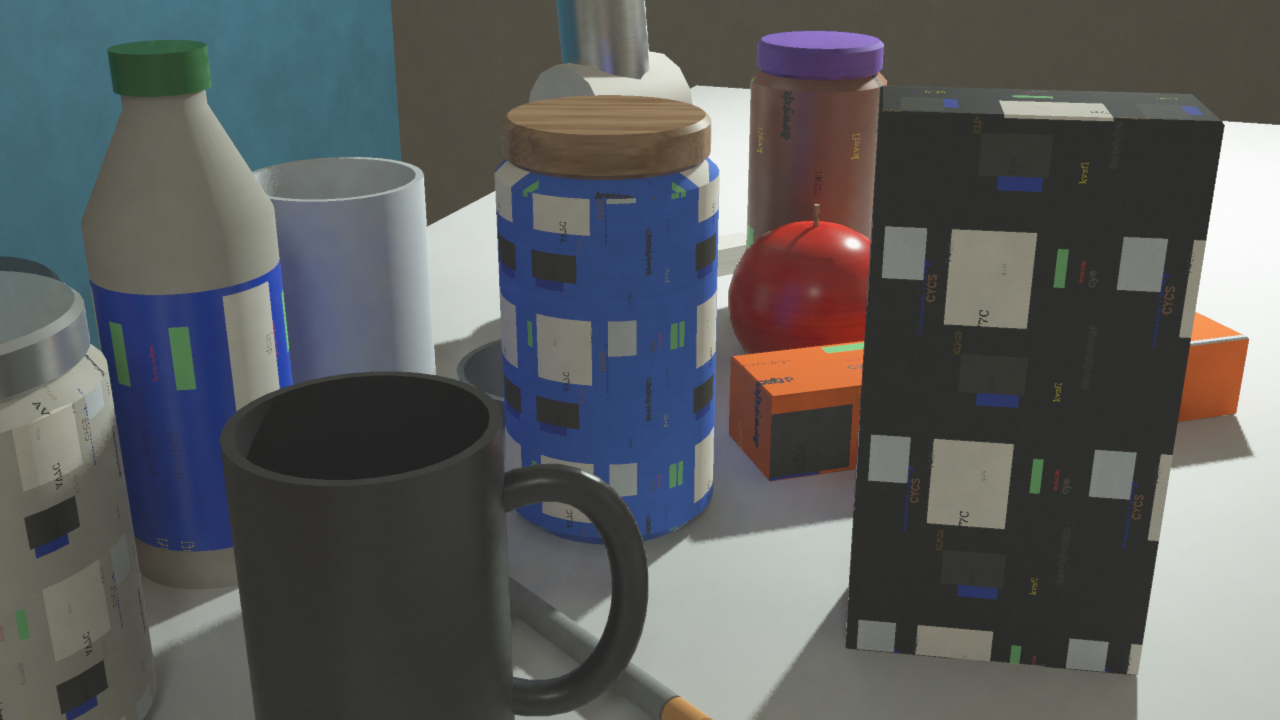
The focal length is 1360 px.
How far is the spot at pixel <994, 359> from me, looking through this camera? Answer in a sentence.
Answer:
I'd say 0.391 meters.
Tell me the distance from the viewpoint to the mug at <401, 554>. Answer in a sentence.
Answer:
That's 0.312 meters.
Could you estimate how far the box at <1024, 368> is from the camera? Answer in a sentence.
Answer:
It's about 0.391 meters away.
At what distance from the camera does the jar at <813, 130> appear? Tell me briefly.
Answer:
0.662 meters, roughly.
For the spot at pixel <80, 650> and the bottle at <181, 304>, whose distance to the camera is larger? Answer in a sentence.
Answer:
The bottle at <181, 304> is further.
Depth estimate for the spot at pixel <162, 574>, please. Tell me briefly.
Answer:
Roughly 0.470 meters.
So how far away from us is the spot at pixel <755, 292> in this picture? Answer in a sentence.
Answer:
Its depth is about 0.612 meters.
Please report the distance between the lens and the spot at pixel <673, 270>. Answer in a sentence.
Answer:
That's 0.461 meters.
